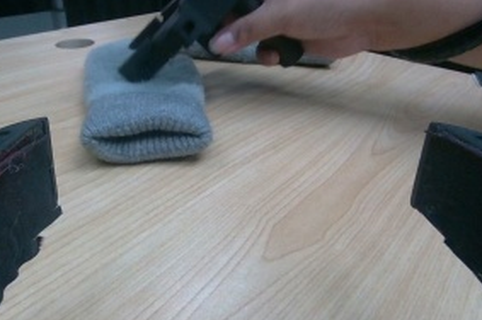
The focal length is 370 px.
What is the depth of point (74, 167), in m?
0.232
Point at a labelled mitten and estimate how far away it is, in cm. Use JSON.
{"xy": [145, 125], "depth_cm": 22.3}
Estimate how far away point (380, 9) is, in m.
0.248
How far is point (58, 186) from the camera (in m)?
0.214
